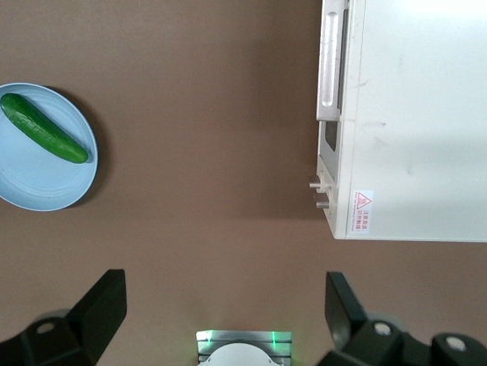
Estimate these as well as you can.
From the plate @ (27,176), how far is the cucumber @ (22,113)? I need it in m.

I'd say 0.128 m.

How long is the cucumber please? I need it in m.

Looks like 0.162 m.

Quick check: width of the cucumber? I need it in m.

That'd be about 0.042 m.

